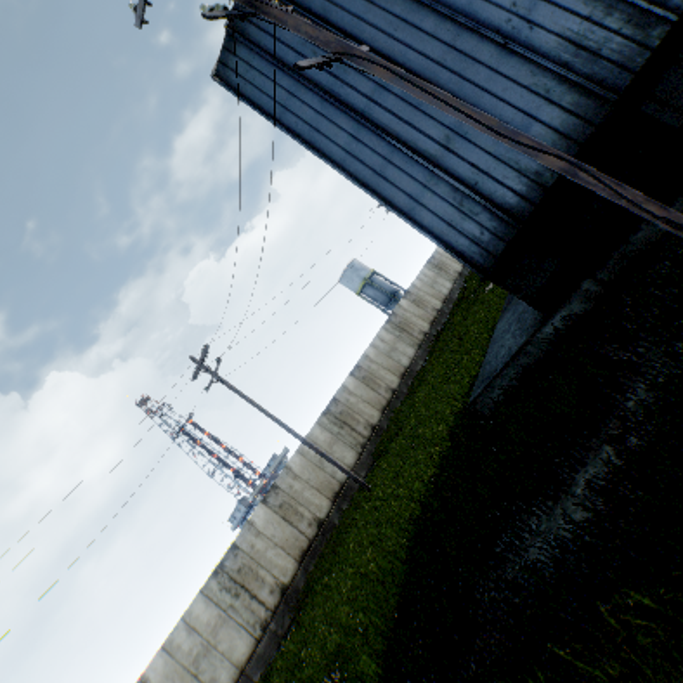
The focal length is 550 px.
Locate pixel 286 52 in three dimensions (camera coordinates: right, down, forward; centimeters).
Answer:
(-141, -761, 1375)

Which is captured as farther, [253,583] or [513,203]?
[253,583]

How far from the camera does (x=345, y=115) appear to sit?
13.5m

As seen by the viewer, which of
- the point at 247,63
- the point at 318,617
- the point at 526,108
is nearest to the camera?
the point at 526,108

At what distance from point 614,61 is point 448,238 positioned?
15.3ft

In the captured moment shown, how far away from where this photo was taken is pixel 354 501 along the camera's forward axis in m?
25.6

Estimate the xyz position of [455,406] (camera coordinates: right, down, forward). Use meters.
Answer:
(3.33, 1.85, 17.92)

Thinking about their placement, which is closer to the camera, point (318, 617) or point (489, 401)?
point (489, 401)

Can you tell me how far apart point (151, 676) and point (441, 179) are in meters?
19.2

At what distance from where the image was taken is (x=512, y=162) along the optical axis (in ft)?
39.0

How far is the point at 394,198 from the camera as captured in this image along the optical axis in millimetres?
13681

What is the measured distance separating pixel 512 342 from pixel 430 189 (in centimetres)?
430

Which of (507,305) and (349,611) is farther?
(507,305)

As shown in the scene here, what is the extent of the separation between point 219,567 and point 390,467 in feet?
27.4

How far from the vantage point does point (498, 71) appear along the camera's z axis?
11327 mm

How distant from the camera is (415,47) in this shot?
12.0 m

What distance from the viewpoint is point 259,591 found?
78.1ft

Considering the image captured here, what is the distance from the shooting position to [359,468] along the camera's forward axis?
30.4 m

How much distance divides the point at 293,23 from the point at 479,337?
17.0 m

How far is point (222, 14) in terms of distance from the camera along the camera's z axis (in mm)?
6476

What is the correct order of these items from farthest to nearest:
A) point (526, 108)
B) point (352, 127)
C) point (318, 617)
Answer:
1. point (318, 617)
2. point (352, 127)
3. point (526, 108)

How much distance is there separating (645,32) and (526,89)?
81.2 inches

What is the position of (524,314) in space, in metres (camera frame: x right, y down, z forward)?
(4.61, -0.81, 15.16)
